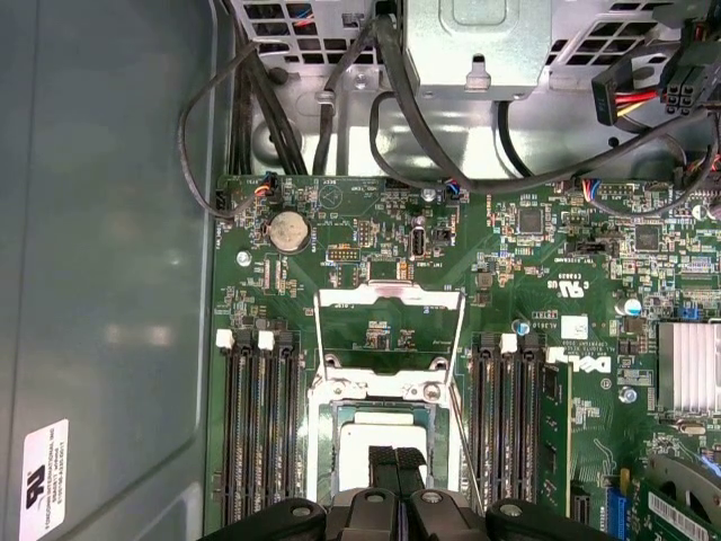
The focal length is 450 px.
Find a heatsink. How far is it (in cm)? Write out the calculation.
Position in the image: (690, 367)
Opposite edges: (688, 322), (688, 414)
Size in pixels = 414 - 322 = 92 px
Real size: about 4.3 cm
Depth = focal length * real size / size in pixels = 450 * 4.3 / 92 = 21.0 cm
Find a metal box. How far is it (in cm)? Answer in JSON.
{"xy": [478, 45], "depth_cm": 14.8}
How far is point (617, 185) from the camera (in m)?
0.225
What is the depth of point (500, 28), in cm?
14.8
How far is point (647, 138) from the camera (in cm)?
20.5
